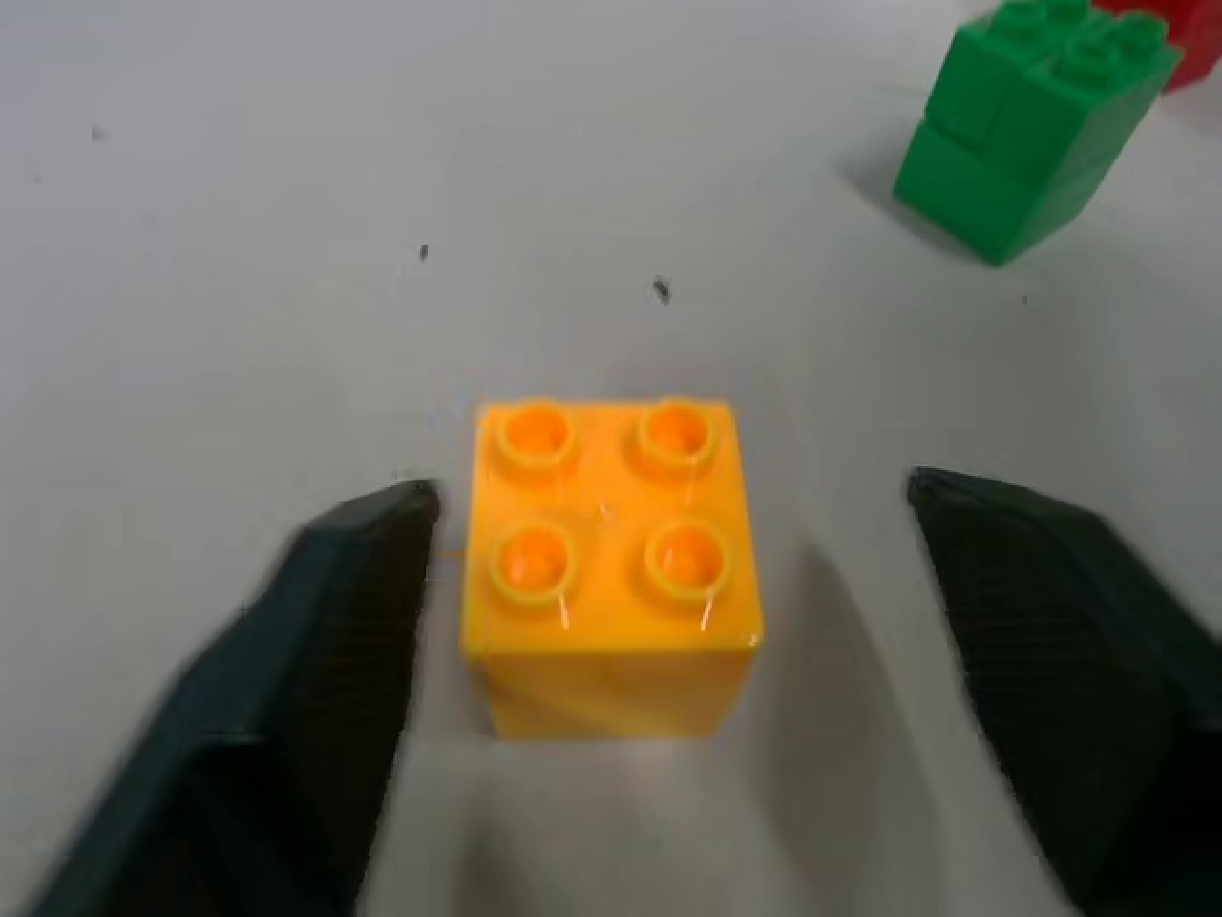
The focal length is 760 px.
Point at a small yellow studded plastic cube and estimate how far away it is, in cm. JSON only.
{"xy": [613, 619], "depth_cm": 8.5}
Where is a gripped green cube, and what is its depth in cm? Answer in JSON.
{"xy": [1075, 106], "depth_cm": 13.4}
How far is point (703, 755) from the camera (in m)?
0.105
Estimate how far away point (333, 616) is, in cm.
7.8
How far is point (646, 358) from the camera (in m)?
0.146
